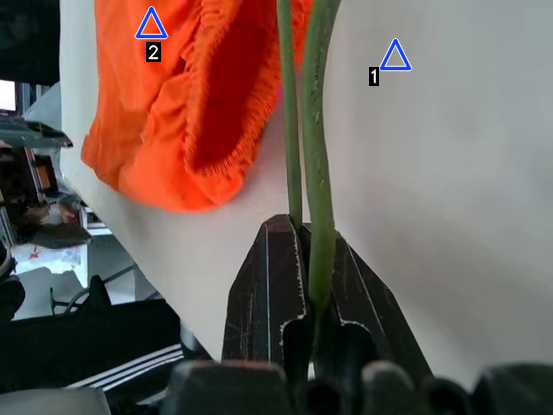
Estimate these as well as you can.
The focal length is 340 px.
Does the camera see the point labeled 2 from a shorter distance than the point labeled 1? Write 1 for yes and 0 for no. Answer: 0
